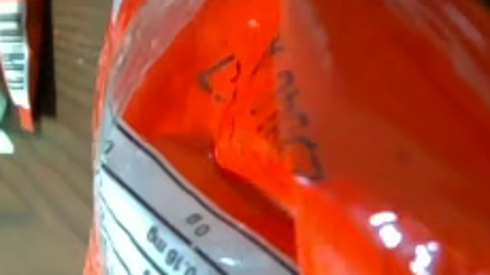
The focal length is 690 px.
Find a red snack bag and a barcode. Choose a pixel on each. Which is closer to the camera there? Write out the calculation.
Red snack bag: pixel (382, 231), depth ≈ 5.3 cm
Barcode: pixel (11, 13), depth ≈ 20.9 cm
Comparison: 5.3 < 20.9
Closer to the camera: red snack bag
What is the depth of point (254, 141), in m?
0.062
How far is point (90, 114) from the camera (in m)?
0.191
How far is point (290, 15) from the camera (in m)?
0.064
